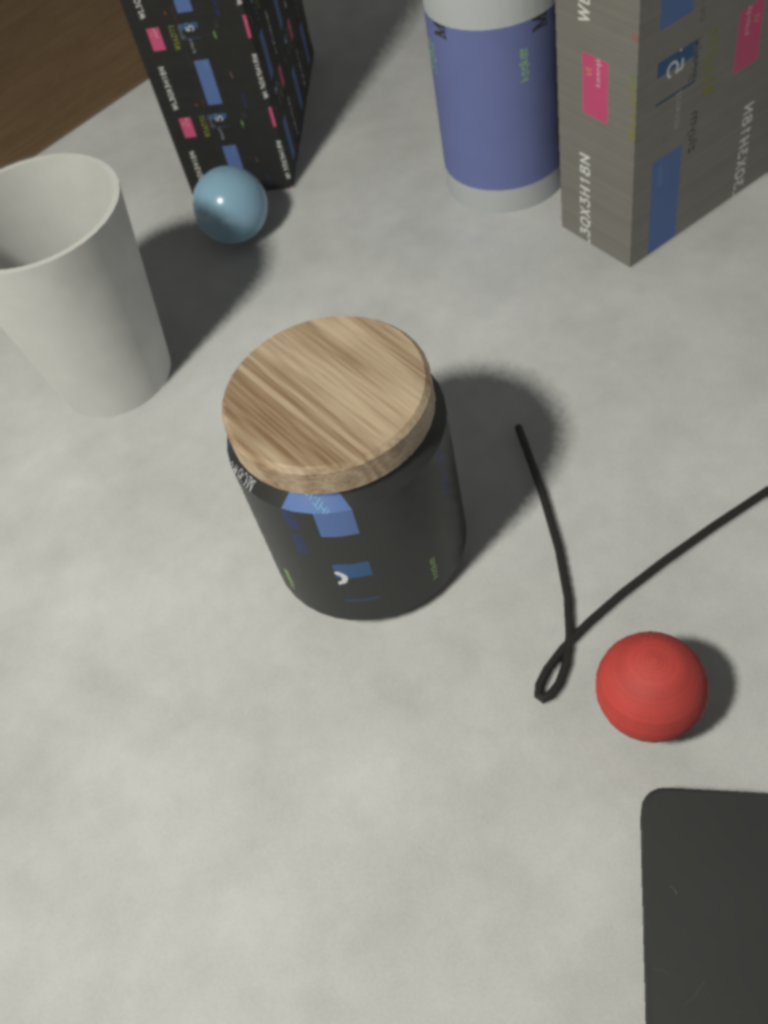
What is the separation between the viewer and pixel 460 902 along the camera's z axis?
0.351 metres

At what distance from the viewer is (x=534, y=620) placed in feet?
1.350

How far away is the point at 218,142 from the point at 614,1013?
49.4 centimetres

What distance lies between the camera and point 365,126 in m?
0.642

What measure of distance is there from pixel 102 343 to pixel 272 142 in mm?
188

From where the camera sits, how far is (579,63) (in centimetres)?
46.4

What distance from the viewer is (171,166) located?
0.651 meters

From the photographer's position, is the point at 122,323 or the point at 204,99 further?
the point at 204,99

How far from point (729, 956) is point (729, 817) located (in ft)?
0.147

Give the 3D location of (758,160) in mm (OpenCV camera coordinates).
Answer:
(200, -188, 538)

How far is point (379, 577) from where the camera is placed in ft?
1.290

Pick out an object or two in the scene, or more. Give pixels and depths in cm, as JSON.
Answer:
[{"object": "ball", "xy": [652, 687], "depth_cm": 34.6}]

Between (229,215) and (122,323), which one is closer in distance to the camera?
(122,323)

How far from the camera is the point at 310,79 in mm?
686

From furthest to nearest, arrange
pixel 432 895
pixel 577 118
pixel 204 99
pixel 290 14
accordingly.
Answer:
pixel 290 14 → pixel 204 99 → pixel 577 118 → pixel 432 895

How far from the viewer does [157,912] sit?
1.201 feet

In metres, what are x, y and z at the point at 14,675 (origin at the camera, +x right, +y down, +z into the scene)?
(-0.160, 0.071, 0.437)

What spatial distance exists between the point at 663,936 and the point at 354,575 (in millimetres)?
165
